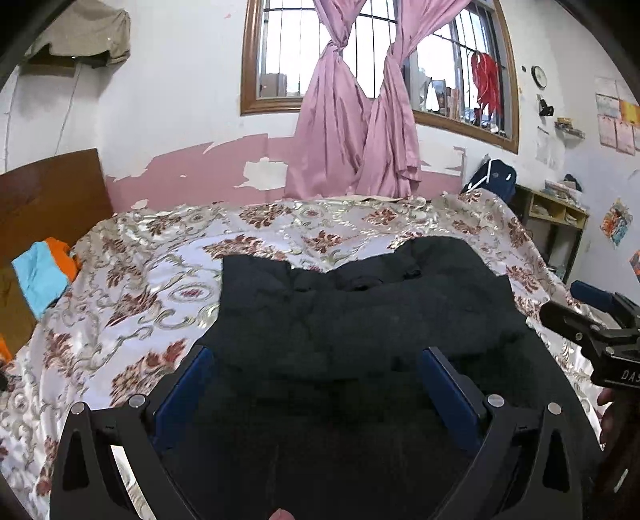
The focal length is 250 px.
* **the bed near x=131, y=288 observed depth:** 0.491 m
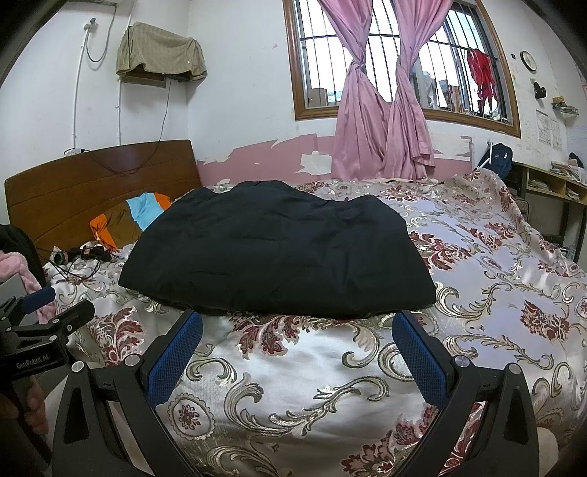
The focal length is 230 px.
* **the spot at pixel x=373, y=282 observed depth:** 0.276 m
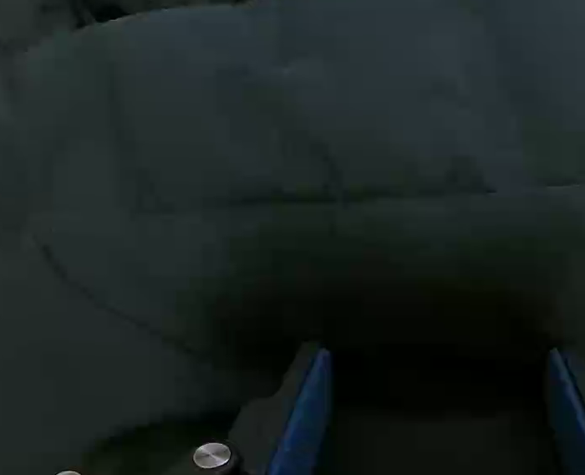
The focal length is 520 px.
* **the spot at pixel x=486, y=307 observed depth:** 0.107 m
